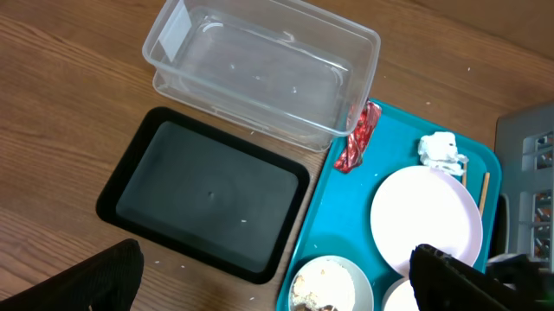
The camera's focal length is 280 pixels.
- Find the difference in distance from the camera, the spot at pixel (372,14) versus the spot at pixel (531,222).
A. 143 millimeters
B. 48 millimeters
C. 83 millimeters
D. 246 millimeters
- A.
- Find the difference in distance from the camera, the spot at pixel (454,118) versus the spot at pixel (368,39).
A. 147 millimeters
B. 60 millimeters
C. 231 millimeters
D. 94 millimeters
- D.
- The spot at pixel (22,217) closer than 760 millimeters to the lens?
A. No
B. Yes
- B.
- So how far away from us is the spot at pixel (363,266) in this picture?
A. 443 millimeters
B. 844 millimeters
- A.
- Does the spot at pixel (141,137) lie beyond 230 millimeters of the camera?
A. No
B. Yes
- B.
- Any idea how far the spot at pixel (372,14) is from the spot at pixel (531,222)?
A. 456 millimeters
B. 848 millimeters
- A.
